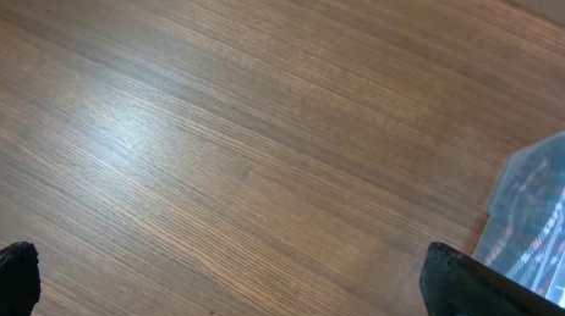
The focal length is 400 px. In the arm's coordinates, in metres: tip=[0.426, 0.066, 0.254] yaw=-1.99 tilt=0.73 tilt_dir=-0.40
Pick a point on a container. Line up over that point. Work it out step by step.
Container: at (557, 190)
Where the gripper would land: (235, 243)
Gap right in the image ≈ 0.223 m
Gap up in the image ≈ 0.038 m
Image right, in the arm's axes = (cos(yaw), sin(yaw)) = (cos(-1.99), sin(-1.99)) = (-0.407, -0.913)
Image up, in the arm's axes = (-sin(yaw), cos(yaw)) = (0.913, -0.407)
Move = gap right · image right + gap up · image up = 0.223 · (-0.407, -0.913) + 0.038 · (0.913, -0.407) = (-0.056, -0.219) m
Target = tip + move = (0.426, 0.066) + (-0.056, -0.219) = (0.370, -0.153) m
Length of the move = √((-0.056)² + (-0.219)²) = 0.226 m
Already lined up (within 0.02 m)? 0.226 ≥ 0.02, so no
